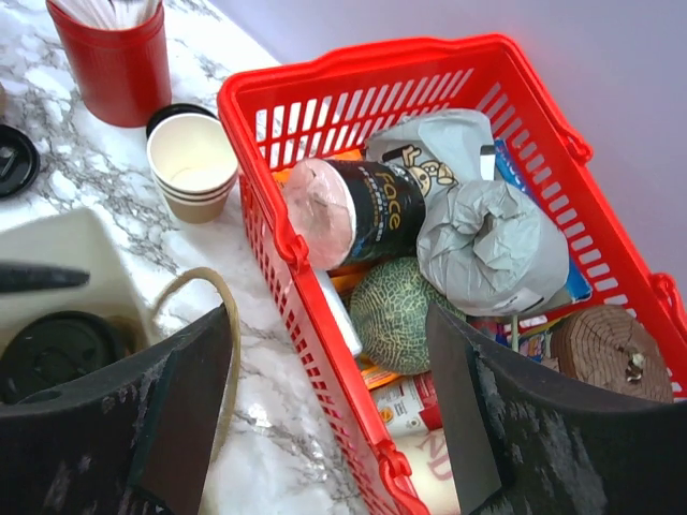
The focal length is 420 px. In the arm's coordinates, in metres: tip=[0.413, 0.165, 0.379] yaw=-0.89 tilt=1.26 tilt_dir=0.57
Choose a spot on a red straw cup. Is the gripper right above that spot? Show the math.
Red straw cup: at (120, 67)
Spot straight below the gripper: (238, 390)
Gap right in the image ≈ -0.156 m
Gap up in the image ≈ 0.316 m
Image right, in the arm's axes = (cos(yaw), sin(yaw)) = (cos(-0.89), sin(-0.89)) = (0.629, -0.777)
Image up, in the arm's axes = (-sin(yaw), cos(yaw)) = (0.777, 0.629)
Move = gap right × image right + gap up × image up = -0.156 × (0.629, -0.777) + 0.316 × (0.777, 0.629) = (0.147, 0.320) m
New position = tip + move = (0.413, 0.165) + (0.147, 0.320) = (0.560, 0.485) m
Distance to move = √(0.147² + 0.320²) = 0.352 m
Lined up (within 0.02 m)? 0.352 ≥ 0.02, so no
